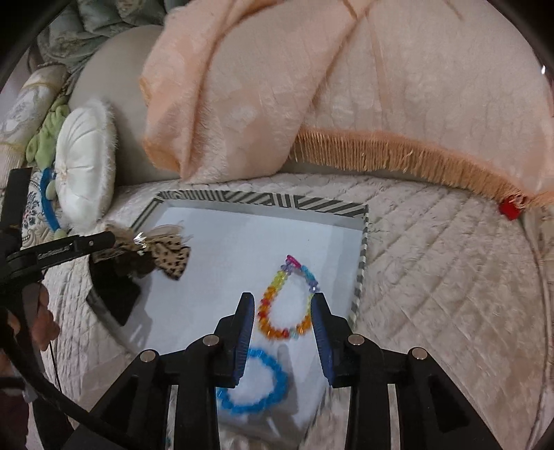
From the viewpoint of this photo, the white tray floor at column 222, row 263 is two hundred thirty-nine millimetres away.
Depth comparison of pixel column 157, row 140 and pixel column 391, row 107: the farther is pixel column 157, row 140.
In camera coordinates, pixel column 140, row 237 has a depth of two hundred thirty-nine millimetres.
